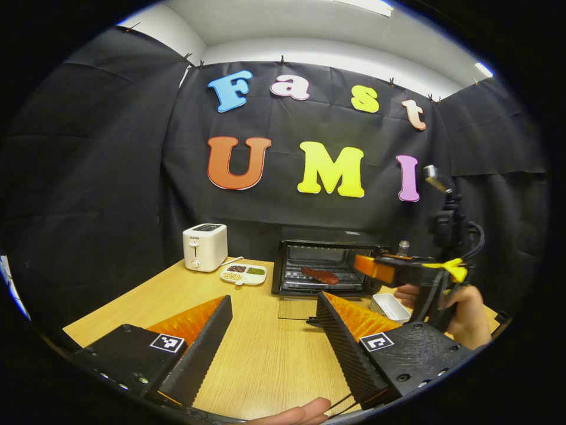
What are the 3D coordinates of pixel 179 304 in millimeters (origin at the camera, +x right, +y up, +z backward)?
(-256, -259, -365)

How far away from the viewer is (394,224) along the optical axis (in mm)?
836

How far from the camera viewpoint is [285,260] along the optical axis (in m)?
0.47

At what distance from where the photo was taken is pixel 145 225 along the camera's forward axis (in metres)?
0.67

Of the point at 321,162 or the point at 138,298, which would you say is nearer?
the point at 138,298

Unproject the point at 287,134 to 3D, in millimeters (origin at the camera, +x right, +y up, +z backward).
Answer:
(24, 425, -840)

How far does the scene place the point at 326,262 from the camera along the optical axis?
25.87 inches

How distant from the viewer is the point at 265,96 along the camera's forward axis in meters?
0.81

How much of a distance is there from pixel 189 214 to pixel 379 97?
1.31 metres

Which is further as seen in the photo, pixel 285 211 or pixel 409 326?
pixel 285 211

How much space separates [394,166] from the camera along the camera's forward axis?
825mm

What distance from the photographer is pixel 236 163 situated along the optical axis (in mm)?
819

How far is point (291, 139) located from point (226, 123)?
1.116ft

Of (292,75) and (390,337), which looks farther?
(292,75)

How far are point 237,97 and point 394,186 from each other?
962 millimetres

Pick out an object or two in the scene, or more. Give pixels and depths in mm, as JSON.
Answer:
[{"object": "white tray", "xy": [390, 307], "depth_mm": 389}, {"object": "white toaster", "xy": [204, 247], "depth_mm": 561}, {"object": "black electric oven", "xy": [322, 259], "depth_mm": 674}]

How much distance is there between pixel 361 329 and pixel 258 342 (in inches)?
11.97

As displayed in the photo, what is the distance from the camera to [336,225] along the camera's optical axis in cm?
84.0
